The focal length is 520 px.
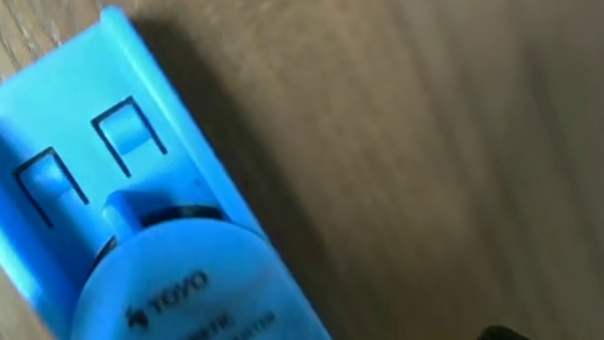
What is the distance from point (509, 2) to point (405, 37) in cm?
3.3

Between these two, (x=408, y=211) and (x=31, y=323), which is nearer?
(x=31, y=323)

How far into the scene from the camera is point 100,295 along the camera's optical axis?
0.109 m

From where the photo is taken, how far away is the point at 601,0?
16.6 centimetres

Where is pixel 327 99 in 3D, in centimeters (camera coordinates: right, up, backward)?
(0.6, 1.9, -14.7)

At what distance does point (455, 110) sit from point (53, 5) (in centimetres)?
11.3

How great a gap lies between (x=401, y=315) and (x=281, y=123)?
0.067 meters

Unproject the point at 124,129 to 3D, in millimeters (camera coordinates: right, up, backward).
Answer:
(-40, 9, -115)

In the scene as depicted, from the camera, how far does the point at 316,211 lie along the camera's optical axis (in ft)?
0.489

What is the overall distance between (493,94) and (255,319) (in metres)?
0.095

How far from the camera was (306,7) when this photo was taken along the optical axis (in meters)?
0.143

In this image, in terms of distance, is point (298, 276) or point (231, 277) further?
point (298, 276)

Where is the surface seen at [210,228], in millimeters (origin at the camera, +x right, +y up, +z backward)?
(-21, -13, -115)

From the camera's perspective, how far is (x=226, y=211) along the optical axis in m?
0.118

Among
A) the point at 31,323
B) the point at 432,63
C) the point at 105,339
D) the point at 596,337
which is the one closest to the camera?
the point at 105,339

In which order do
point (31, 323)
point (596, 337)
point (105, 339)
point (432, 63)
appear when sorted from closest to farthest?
point (105, 339) → point (31, 323) → point (432, 63) → point (596, 337)

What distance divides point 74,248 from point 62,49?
1.81 inches

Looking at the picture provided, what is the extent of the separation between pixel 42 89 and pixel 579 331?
0.561 ft

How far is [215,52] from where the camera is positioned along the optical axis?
13.7 cm

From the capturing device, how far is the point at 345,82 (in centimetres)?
14.8

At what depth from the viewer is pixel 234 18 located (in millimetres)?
138

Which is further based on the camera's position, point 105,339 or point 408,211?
point 408,211

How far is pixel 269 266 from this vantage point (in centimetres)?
11.9
